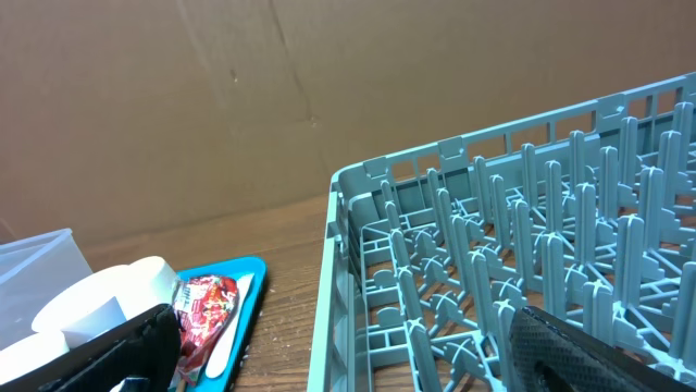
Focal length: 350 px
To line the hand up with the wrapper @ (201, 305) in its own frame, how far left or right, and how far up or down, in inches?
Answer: The sideways and vertical offset from the gripper's axis to the wrapper @ (201, 305) is 6.2 in left and 7.8 in down.
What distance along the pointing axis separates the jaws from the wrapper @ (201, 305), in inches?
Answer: Along the gripper's pointing direction, the wrapper @ (201, 305) lies ahead of the fingertips by 8.9 in.
